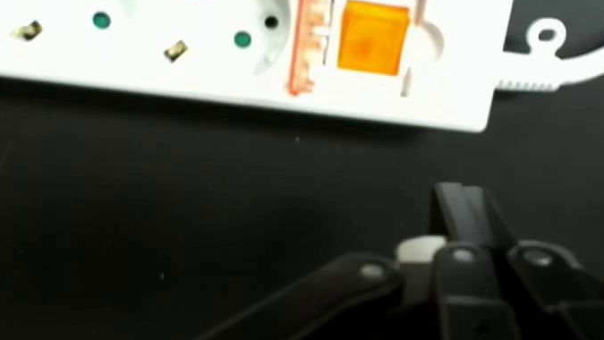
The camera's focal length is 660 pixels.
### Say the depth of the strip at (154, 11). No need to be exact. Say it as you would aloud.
Twenty centimetres

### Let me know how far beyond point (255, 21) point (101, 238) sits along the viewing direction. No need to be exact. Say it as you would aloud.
Four centimetres

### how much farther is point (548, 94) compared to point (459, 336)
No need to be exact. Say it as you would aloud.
Fifteen centimetres

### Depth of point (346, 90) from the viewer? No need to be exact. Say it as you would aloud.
Twenty centimetres

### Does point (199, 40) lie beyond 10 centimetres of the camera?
Yes

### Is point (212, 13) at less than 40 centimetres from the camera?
Yes

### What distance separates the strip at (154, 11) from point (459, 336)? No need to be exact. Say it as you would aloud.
Fourteen centimetres

